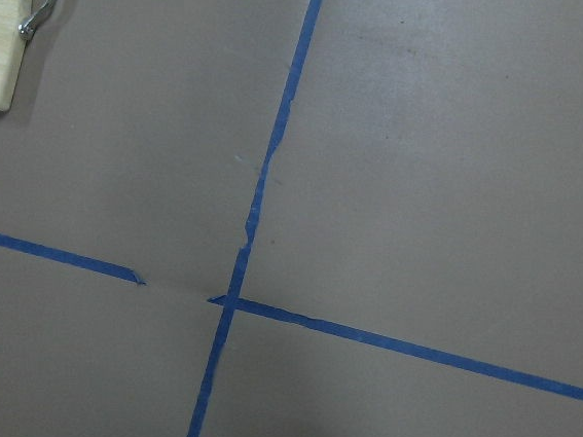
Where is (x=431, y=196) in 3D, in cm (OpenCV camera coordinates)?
(11.8, -1.8, 39.9)

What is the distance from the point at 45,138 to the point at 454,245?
1.170ft

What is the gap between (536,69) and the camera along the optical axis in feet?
1.323

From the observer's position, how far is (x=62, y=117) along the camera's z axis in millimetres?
408

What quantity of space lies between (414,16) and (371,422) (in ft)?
1.128

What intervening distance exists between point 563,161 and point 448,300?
15.3 centimetres

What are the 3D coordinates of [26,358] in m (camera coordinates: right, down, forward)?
(-0.221, 0.117, 0.398)

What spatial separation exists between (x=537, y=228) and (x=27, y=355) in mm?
440

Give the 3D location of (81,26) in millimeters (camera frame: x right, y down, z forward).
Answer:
(-179, -164, 412)

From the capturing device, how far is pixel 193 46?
409mm

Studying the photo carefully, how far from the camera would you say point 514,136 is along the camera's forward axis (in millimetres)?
401

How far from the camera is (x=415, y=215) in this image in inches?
15.69

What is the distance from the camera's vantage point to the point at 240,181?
0.402 m

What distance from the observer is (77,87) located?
0.409 meters

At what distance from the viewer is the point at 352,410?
0.391 meters

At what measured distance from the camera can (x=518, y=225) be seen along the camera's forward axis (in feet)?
1.301

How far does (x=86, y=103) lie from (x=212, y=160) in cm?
11.7

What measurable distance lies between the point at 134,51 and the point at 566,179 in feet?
1.252
